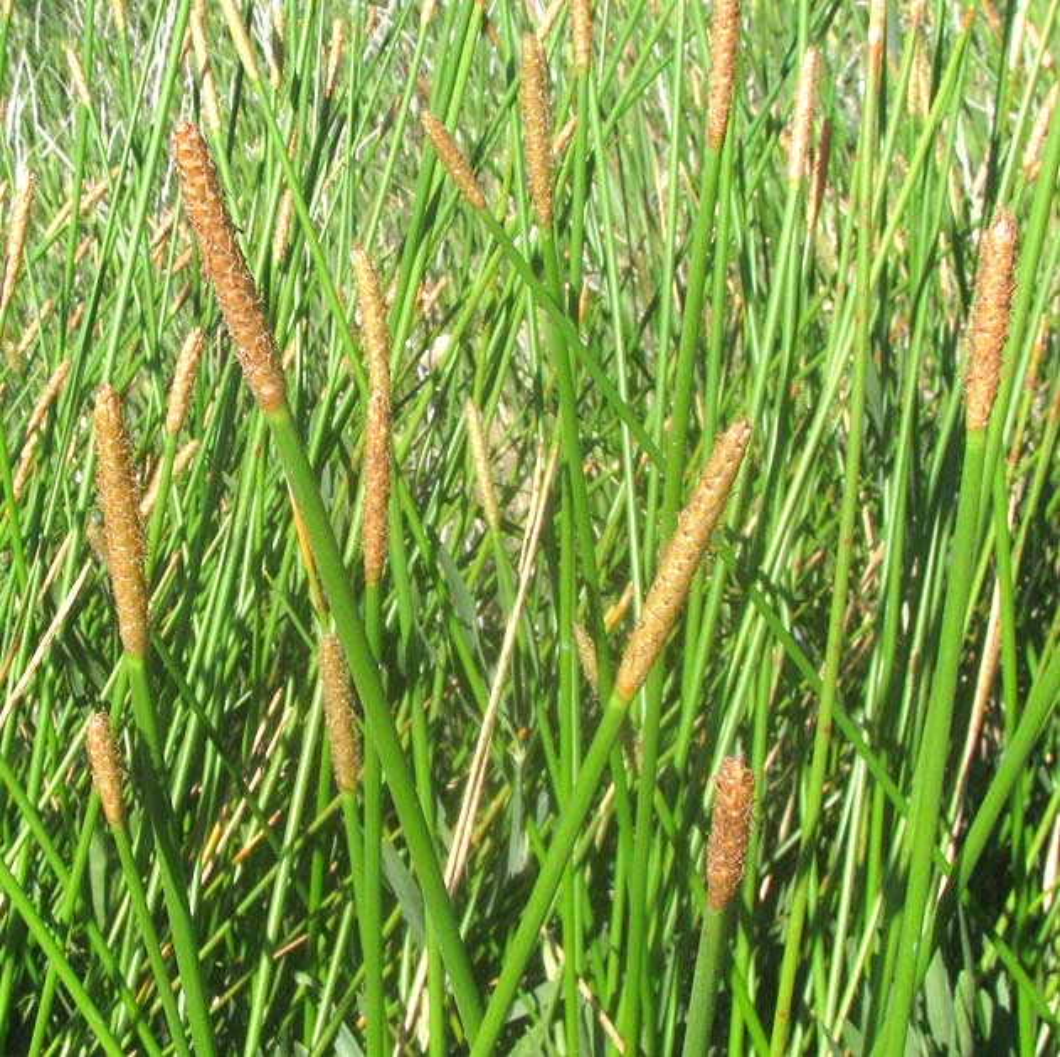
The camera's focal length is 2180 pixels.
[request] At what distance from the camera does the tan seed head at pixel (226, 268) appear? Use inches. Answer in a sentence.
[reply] From where the picture was taken, the tan seed head at pixel (226, 268) is about 11.3 in away.
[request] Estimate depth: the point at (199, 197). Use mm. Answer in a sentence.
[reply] The camera is separated from the point at (199, 197) by 289 mm.
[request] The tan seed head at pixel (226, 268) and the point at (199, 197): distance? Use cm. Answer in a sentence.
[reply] The tan seed head at pixel (226, 268) and the point at (199, 197) are 1.0 cm apart.
